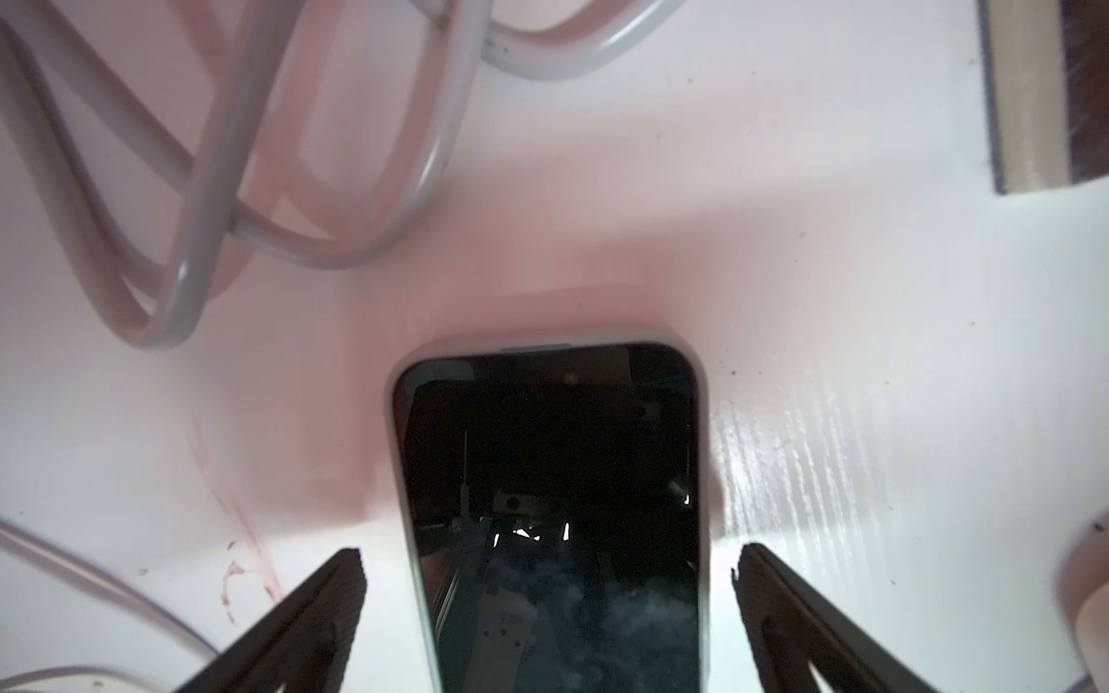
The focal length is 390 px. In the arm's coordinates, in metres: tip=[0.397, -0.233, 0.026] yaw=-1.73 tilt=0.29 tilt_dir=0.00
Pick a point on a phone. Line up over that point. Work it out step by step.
Phone: pixel (549, 441)
Where the gripper would land: (551, 560)
Error right in the picture ≈ -0.001 m
Error up in the picture ≈ 0.030 m
Picture right, in the arm's axes = (cos(yaw), sin(yaw)) = (cos(-1.73), sin(-1.73)) = (-0.159, -0.987)
Picture up, in the arm's axes = (-sin(yaw), cos(yaw)) = (0.987, -0.159)
Move = error right * picture right + error up * picture up = -0.001 * (-0.159, -0.987) + 0.030 * (0.987, -0.159) = (0.030, -0.004) m
New position = tip + move = (0.397, -0.233) + (0.030, -0.004) = (0.427, -0.237) m
Length of the move = sqrt(0.030^2 + (-0.004)^2) = 0.030 m
Lined up already (within 0.02 m)? 0.030 >= 0.02, so no
